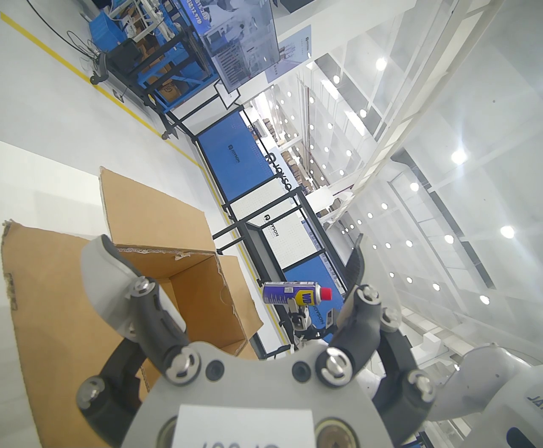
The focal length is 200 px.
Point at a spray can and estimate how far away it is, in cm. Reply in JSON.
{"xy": [276, 293], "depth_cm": 58.4}
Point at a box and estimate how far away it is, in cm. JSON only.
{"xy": [65, 344], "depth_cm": 14.7}
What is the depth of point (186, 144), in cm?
326.0
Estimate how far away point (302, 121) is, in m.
5.299
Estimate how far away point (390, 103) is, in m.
4.068
